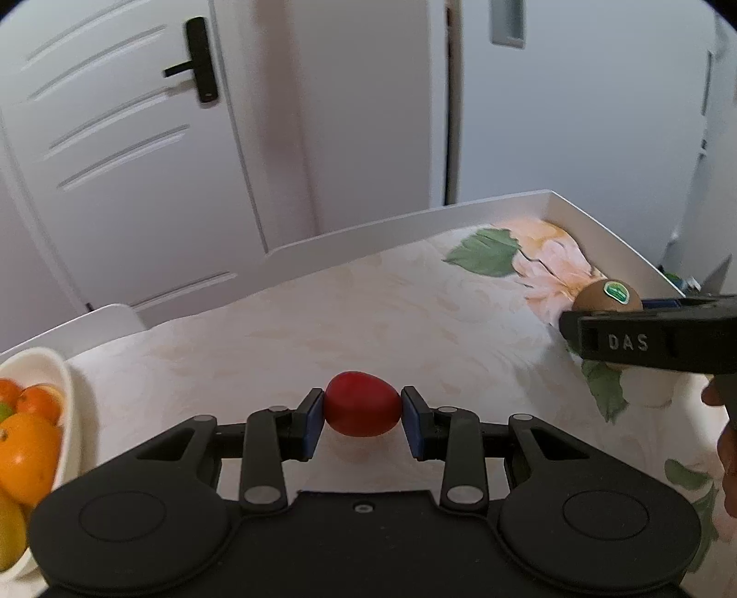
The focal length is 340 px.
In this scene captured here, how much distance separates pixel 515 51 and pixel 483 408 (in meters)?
0.335

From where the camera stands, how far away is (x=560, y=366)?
188mm

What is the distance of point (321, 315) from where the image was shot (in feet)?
0.760

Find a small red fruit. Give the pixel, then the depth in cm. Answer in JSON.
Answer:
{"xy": [362, 404], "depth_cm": 13.7}

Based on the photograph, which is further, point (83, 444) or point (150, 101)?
point (150, 101)

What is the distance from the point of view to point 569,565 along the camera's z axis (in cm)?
3.7

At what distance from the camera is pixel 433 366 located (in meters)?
0.198

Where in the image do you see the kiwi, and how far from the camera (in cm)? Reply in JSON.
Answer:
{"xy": [607, 296], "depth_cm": 17.8}

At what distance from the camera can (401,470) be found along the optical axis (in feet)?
0.508

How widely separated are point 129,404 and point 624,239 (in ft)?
2.714

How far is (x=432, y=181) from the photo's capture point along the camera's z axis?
12.67 inches

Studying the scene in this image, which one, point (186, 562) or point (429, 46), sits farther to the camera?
point (429, 46)

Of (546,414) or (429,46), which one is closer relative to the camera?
(546,414)

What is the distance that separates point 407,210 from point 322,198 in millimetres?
585

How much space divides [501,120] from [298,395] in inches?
12.84

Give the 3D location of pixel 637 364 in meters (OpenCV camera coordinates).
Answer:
(0.109, 0.018, 0.104)

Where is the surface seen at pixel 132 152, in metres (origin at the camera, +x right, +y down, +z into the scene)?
(-0.691, -0.494, 0.762)

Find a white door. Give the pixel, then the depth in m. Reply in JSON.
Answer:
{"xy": [137, 152], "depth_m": 0.768}

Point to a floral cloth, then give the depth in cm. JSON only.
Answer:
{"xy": [368, 313], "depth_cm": 23.2}

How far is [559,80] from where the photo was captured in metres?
0.274

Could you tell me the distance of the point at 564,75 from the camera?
270 mm

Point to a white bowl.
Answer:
(50,368)
